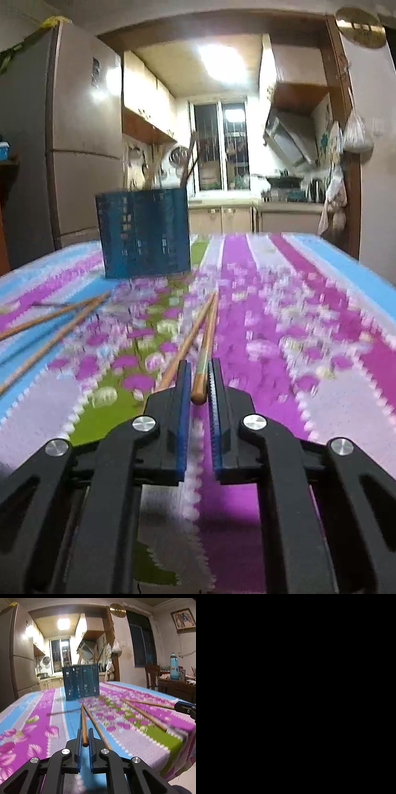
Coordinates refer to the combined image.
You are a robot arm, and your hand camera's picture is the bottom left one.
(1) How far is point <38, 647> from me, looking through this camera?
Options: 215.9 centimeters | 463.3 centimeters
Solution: 215.9 centimeters
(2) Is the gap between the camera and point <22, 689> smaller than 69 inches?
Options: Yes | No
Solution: Yes
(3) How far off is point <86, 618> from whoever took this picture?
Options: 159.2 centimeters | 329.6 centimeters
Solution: 159.2 centimeters
